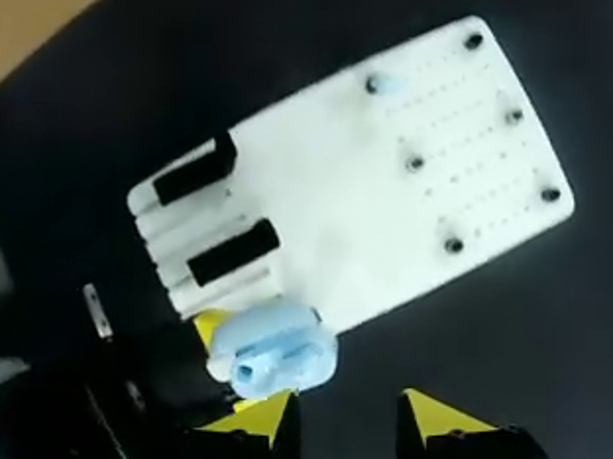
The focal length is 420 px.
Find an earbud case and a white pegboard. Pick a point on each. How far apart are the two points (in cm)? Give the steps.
Earbud case: at (276, 348), depth ≈ 17.3 cm
White pegboard: at (393, 181), depth ≈ 27.7 cm
Difference across the image ≈ 10.5 cm
Depth difference = 27.7 - 17.3 = 10.4 cm
Total distance = √(difference across the image² + depth difference²) = √(10.5² + 10.4²) = 14.8 cm
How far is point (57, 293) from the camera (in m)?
0.287
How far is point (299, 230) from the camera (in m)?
0.279
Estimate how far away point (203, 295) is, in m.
0.282
